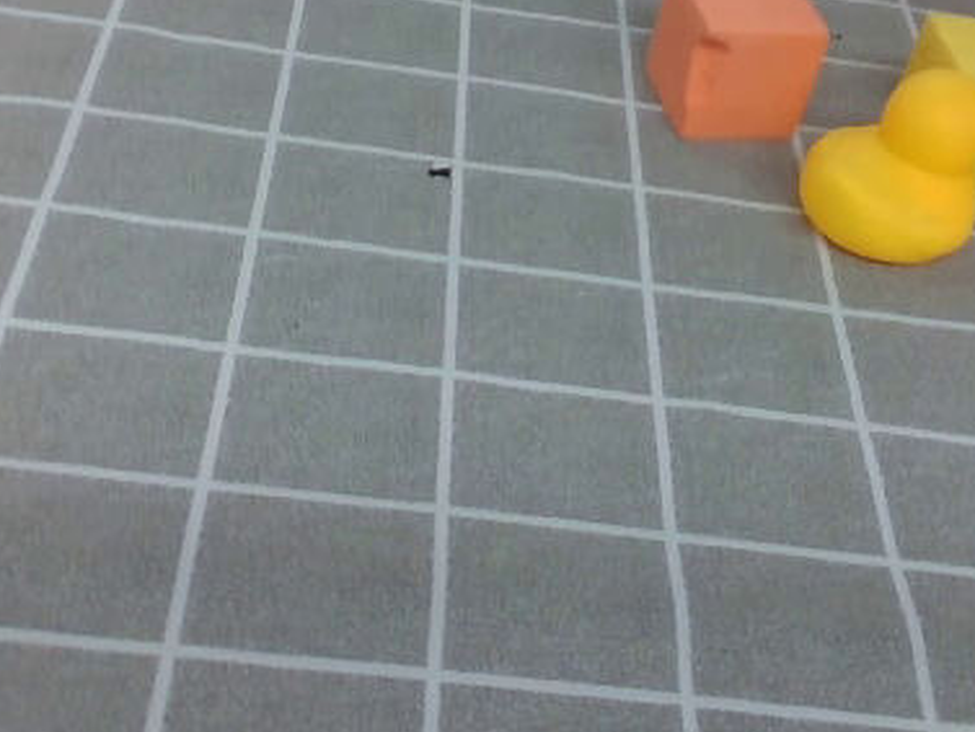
The width across the yellow duck at <890, 197> works out to 42 mm.
Looking through the camera, the yellow duck at <890, 197> is about 419 mm away.
